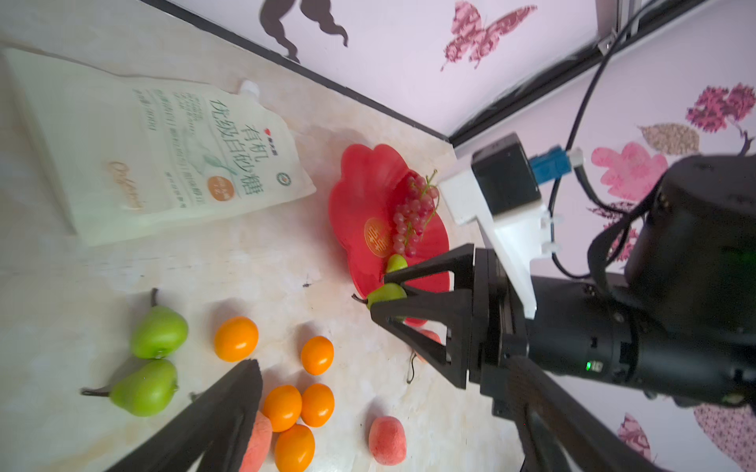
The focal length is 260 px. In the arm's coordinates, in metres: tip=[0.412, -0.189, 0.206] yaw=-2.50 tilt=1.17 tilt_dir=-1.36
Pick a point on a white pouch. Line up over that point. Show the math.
White pouch: at (161, 154)
Going straight down, the gripper lands at: (211, 385)
Error right in the image ~ -0.090 m
Error up in the image ~ 0.158 m
Image right, in the arm's axes = (cos(yaw), sin(yaw)) = (cos(-2.50), sin(-2.50)) = (-0.801, -0.598)
Image up, in the arm's axes = (-sin(yaw), cos(yaw)) = (0.598, -0.801)
Move = error right * image right + error up * image up = -0.090 * (-0.801, -0.598) + 0.158 * (0.598, -0.801) = (0.167, -0.073) m
Goal = tip + move = (0.412, -0.189) + (0.167, -0.073) = (0.579, -0.262) m
Distance to move = sqrt(0.167**2 + (-0.073)**2) = 0.182 m
Lined up to begin with (within 0.02 m)? 0.182 >= 0.02, so no
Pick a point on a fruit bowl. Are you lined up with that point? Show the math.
Fruit bowl: at (366, 194)
Going straight down, the gripper lands at: (211, 385)
Error right in the image ~ 0.150 m
Error up in the image ~ 0.249 m
Image right, in the arm's axes = (cos(yaw), sin(yaw)) = (cos(-2.50), sin(-2.50)) = (-0.801, -0.598)
Image up, in the arm's axes = (-sin(yaw), cos(yaw)) = (0.598, -0.801)
Move = error right * image right + error up * image up = 0.150 * (-0.801, -0.598) + 0.249 * (0.598, -0.801) = (0.029, -0.289) m
Goal = tip + move = (0.412, -0.189) + (0.029, -0.289) = (0.441, -0.478) m
Distance to move = sqrt(0.029**2 + (-0.289)**2) = 0.290 m
Lined up (within 0.02 m)? 0.290 >= 0.02, so no
